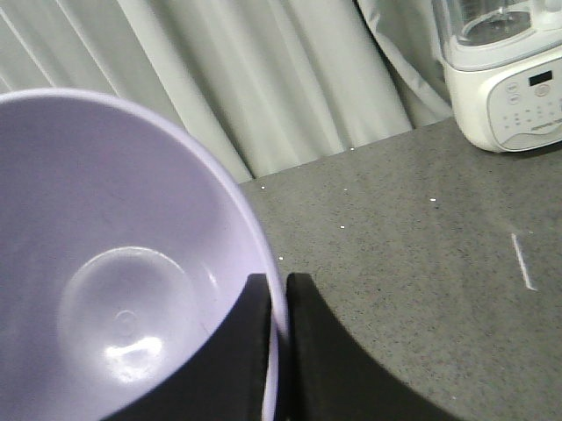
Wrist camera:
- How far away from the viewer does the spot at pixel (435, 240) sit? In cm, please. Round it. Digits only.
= 63
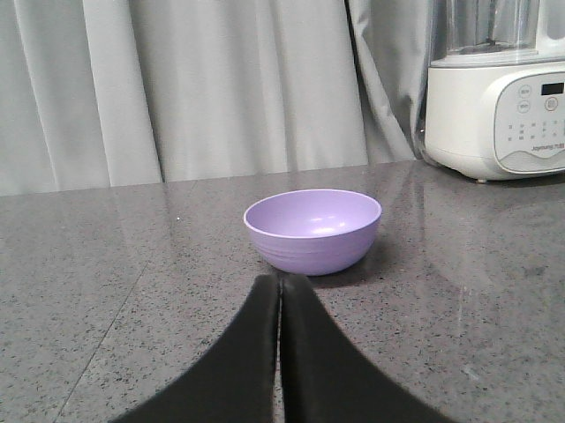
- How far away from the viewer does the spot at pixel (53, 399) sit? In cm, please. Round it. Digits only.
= 28
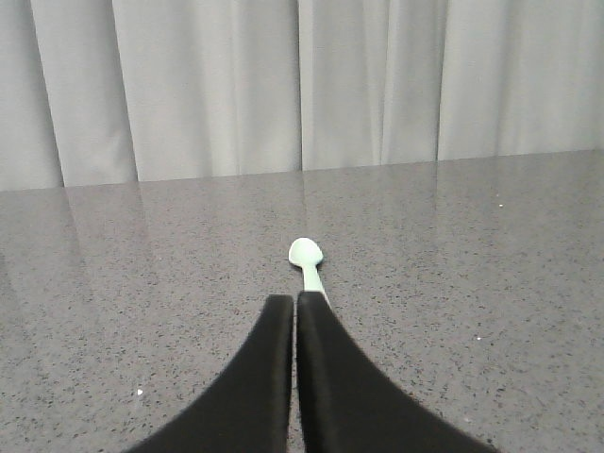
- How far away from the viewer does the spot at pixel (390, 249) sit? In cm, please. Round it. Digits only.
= 47
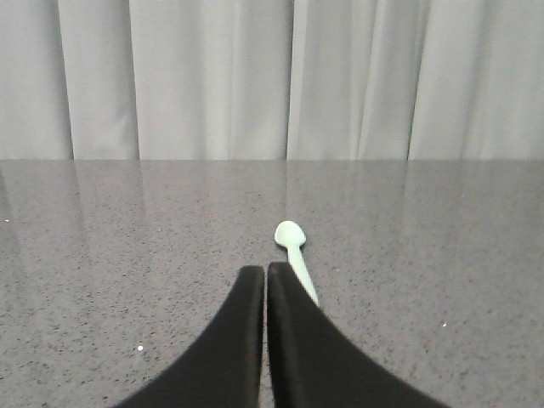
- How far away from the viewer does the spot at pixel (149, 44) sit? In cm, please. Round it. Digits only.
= 70
